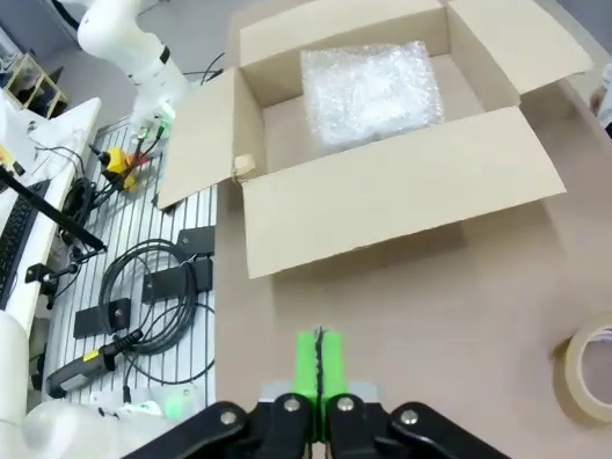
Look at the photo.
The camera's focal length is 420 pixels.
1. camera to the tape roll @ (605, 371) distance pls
about 337 mm
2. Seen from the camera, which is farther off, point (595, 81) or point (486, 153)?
point (595, 81)
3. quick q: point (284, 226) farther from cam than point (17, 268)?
no
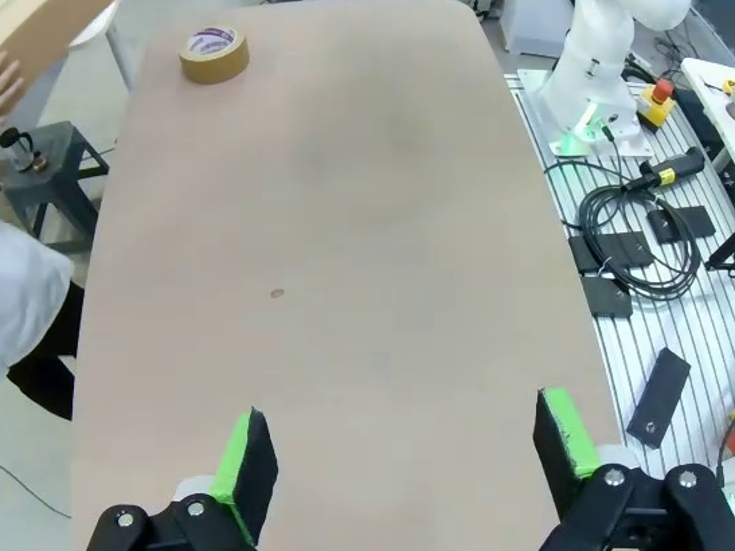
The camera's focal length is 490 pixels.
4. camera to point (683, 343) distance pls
about 666 mm
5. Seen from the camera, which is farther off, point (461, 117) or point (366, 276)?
point (461, 117)
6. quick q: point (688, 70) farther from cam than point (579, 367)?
yes
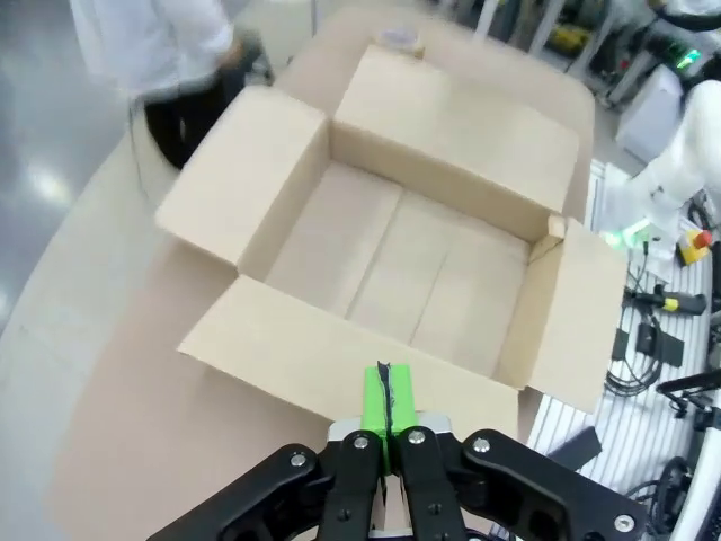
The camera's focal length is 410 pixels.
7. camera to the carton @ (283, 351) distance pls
about 380 mm
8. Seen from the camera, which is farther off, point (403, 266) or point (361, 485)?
point (403, 266)
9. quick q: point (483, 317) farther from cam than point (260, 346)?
yes
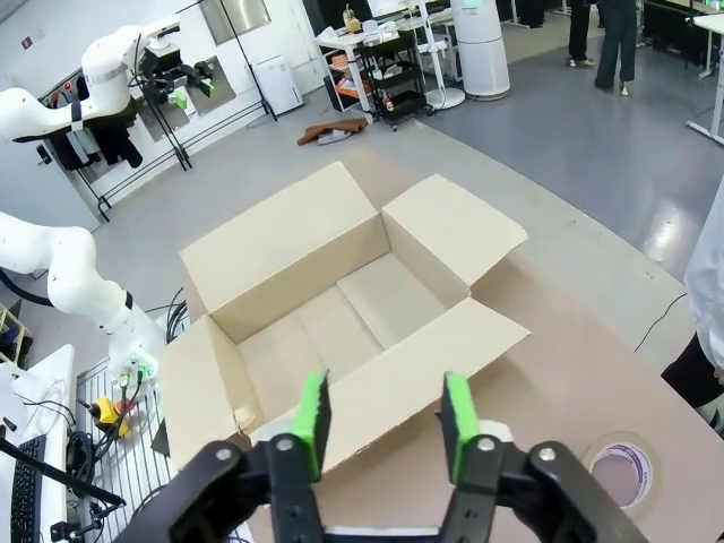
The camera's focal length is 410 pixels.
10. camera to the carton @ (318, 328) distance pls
about 695 mm
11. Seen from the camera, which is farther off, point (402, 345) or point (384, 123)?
point (384, 123)
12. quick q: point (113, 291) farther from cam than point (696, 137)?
no
